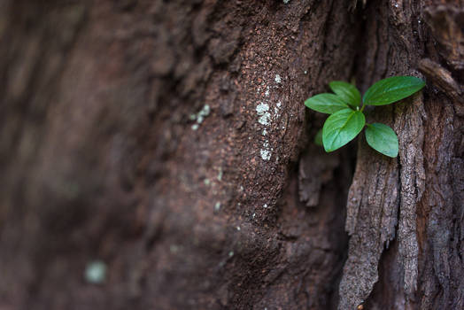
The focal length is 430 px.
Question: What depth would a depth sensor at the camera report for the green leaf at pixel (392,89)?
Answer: I'd say 0.250 metres.

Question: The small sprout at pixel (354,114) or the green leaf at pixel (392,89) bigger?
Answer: the small sprout

